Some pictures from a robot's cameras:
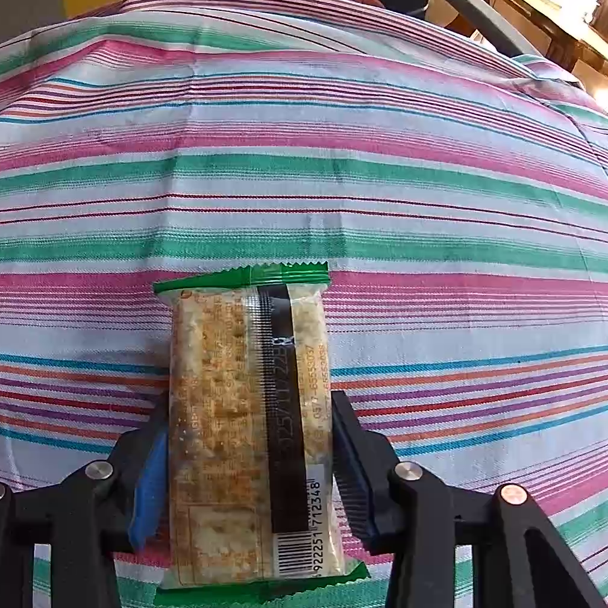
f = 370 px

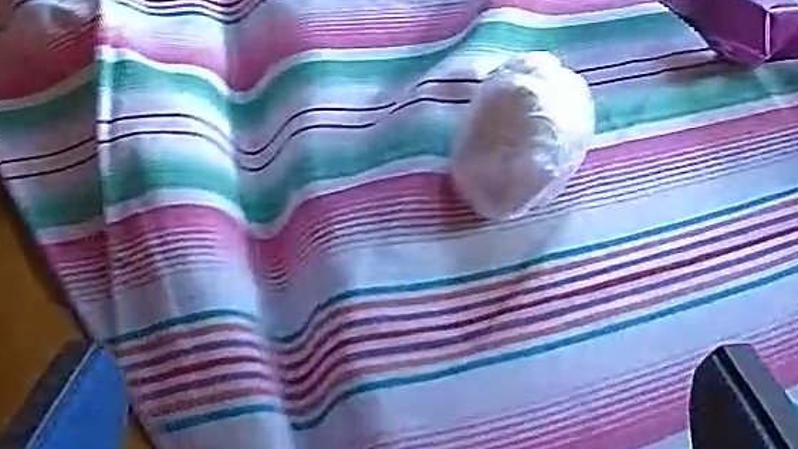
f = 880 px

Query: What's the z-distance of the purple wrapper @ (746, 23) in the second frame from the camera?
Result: Around 32.5 centimetres
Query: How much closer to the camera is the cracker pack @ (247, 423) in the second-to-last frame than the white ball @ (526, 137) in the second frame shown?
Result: 18.2 centimetres
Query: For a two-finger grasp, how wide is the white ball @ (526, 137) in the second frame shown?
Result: Around 4.1 centimetres
